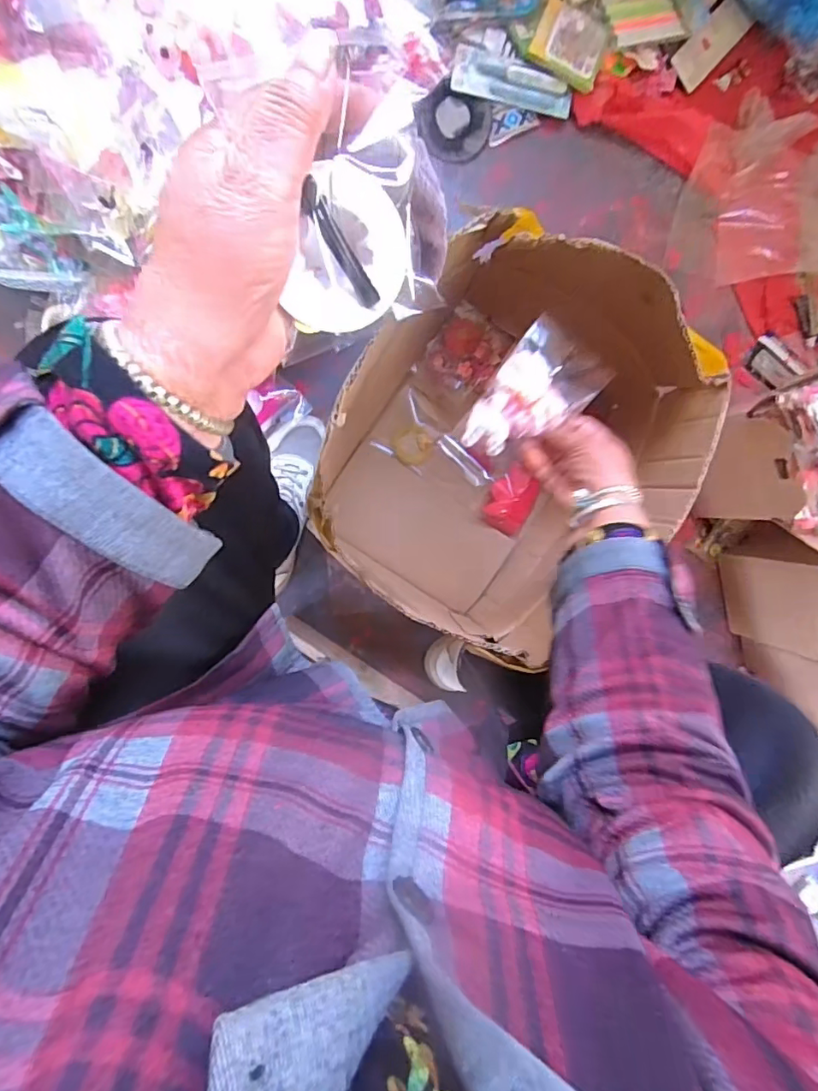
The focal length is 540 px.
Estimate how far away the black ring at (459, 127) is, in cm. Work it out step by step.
Endpoints: (446, 79), (446, 163)
True size ≈ 11.0 cm
Size in the image = 163 − 79 = 84 px
Distance from the camera = focal length × true size ÷ size in the image = 540 × 11.0 ÷ 84 = 70.7 cm
